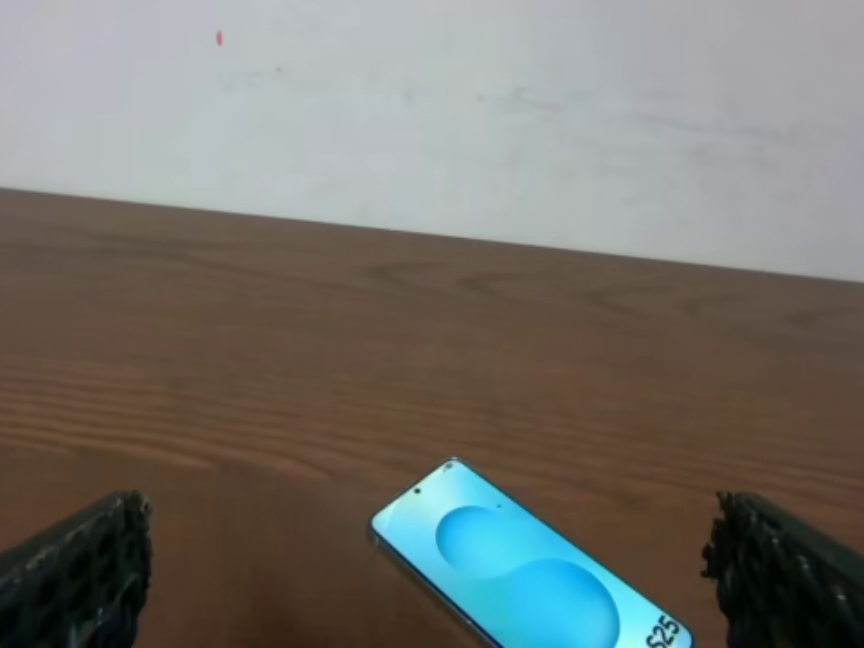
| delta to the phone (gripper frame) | 4.8 centimetres right, then 15.1 centimetres down, then 11.3 centimetres forward. |
